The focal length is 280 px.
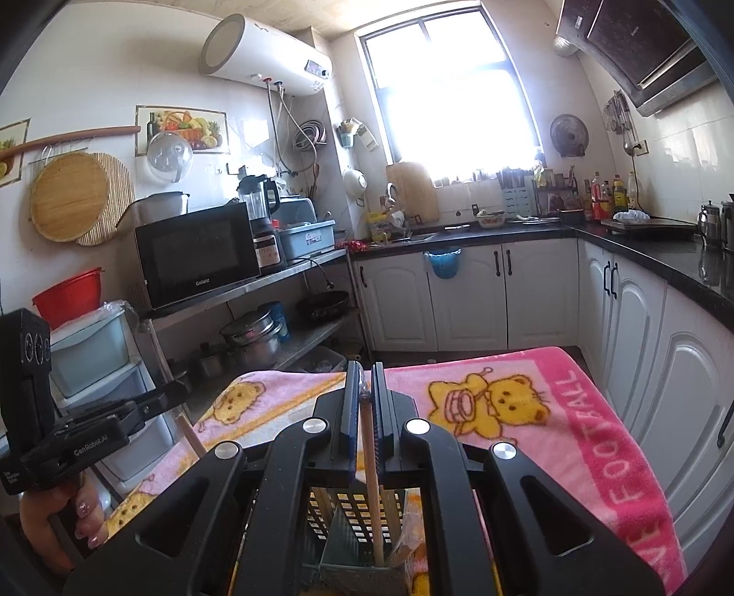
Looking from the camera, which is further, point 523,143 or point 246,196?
point 523,143

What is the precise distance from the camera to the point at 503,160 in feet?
5.231

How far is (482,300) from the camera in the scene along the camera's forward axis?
1.368m

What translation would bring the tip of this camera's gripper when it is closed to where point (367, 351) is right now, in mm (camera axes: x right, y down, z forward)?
(17, 267, 1560)

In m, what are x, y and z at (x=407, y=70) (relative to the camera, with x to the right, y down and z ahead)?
(0.341, -1.845, 1.661)

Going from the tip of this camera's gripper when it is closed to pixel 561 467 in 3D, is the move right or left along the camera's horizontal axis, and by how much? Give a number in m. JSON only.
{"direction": "right", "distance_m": 0.250}

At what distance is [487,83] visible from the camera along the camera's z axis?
4.729 feet

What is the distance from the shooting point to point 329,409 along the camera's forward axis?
9.1 centimetres

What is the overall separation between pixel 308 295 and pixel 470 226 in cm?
113.1

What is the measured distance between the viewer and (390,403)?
0.094 m

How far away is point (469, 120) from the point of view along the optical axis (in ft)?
5.285

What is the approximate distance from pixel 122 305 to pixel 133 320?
75 mm

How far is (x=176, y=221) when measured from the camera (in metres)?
0.685

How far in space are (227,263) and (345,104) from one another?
179.8 cm

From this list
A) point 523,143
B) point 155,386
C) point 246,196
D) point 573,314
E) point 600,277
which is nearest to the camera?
point 155,386

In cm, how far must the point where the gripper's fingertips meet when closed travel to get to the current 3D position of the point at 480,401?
38.3

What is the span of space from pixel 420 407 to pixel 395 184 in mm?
1736

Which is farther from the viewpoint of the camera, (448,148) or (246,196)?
(448,148)

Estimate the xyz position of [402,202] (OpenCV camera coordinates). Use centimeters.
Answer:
(26.3, -69.2, 186.8)

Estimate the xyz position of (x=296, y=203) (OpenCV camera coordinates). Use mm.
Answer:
(-392, -566, 1521)

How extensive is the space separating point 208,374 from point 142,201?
2.359 ft

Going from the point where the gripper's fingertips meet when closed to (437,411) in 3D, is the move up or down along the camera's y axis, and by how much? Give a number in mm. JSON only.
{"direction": "down", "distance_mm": 148}

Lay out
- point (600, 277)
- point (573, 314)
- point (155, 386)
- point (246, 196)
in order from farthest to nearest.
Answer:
point (573, 314) → point (246, 196) → point (600, 277) → point (155, 386)

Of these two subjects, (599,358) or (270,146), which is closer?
(599,358)

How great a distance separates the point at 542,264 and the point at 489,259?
282 mm

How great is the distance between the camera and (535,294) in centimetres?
123.3

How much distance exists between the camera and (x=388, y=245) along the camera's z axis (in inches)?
60.38
